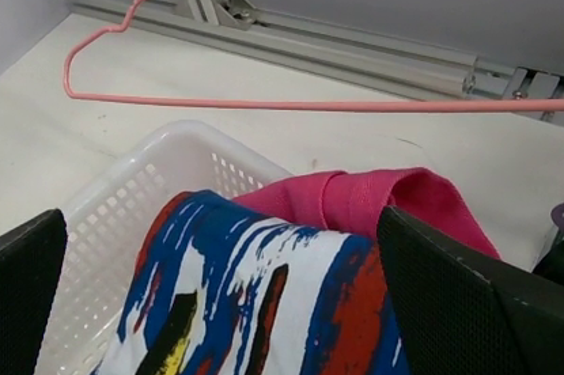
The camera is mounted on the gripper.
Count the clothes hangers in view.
One
What lateral offset separates the white basket at (128, 215) from the gripper's fingertips? Round it. Spell it out.
Left: eight centimetres
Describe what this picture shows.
Between two black gripper fingers, a white plastic basket holds a multicoloured patterned cloth and a bright pink one on a pale surface, with a pink hanger above and metal rails behind.
With respect to the gripper, is the spot at (373, 200) located on the left or on the right?
Right
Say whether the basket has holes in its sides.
Yes, it does
